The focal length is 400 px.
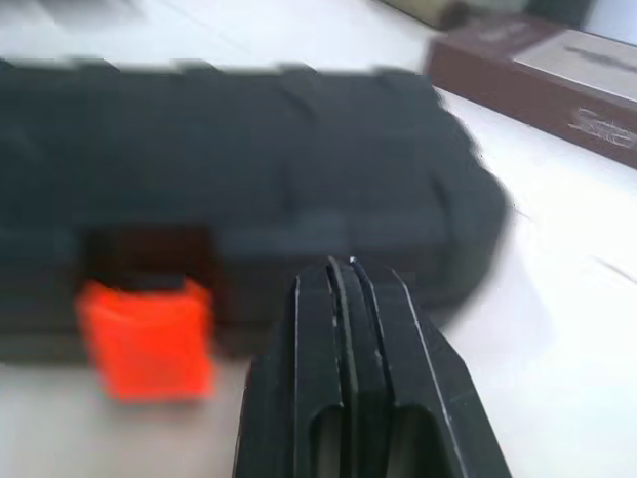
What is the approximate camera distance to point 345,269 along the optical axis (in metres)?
0.08

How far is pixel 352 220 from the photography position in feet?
0.39

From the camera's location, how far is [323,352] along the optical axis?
6.1 cm

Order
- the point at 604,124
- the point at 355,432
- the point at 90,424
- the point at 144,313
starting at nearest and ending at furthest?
the point at 355,432 → the point at 144,313 → the point at 90,424 → the point at 604,124

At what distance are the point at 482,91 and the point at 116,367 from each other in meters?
0.33

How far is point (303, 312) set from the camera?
0.07 meters

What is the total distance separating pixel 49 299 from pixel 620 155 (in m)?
0.34

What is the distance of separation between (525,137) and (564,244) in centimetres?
12.7

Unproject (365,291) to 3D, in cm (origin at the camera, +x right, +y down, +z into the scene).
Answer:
(0.8, 0.9, 7.2)

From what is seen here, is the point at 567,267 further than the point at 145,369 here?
Yes

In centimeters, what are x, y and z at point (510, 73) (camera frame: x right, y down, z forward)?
(15.0, -13.0, 31.1)

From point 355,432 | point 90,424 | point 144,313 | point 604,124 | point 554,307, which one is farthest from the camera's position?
point 604,124

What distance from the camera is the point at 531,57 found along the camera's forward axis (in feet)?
1.06

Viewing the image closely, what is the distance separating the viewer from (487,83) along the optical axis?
32.5cm

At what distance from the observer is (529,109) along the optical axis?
310mm

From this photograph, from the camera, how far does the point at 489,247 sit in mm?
130

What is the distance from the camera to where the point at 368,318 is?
0.07 m

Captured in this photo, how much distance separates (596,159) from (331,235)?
11.21 inches

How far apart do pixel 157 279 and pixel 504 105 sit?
31.1 cm

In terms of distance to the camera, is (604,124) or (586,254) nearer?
(586,254)

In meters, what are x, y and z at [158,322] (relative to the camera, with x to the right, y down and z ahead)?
(-0.041, 0.022, 0.102)

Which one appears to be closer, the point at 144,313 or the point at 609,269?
the point at 144,313

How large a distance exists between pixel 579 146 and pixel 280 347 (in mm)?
316
